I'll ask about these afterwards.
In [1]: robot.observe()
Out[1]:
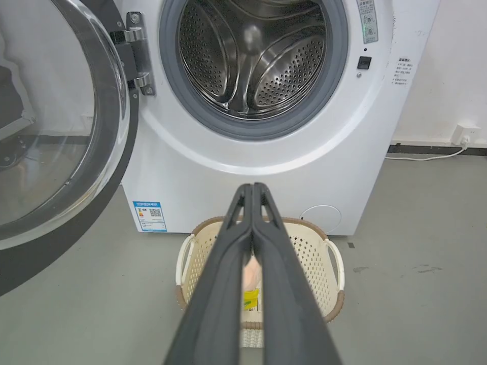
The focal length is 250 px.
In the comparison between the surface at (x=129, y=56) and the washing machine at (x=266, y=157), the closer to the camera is the surface at (x=129, y=56).
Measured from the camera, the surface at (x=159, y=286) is 61 centimeters away.
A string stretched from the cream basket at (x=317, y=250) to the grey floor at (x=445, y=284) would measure 37 centimeters.
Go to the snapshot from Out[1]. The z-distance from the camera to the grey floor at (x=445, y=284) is 60 centimeters.
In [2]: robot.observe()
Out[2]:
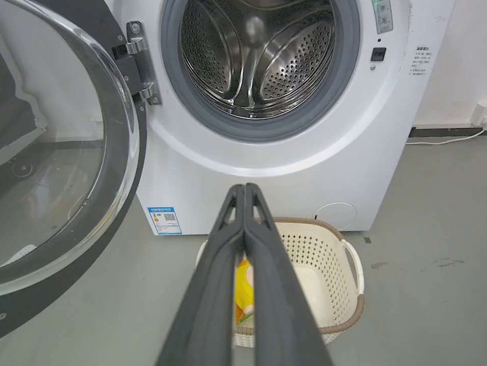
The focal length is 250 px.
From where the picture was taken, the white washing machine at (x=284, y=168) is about 56 centimeters away.
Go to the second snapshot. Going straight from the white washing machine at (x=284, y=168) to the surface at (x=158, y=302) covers 44 centimeters.
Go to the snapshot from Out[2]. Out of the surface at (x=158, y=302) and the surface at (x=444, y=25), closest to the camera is the surface at (x=444, y=25).
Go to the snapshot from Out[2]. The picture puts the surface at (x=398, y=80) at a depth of 42 centimeters.
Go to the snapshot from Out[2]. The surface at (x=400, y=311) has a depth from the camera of 54 centimeters.
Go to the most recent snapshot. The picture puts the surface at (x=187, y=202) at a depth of 63 centimeters.
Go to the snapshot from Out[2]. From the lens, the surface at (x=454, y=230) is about 70 centimeters away.
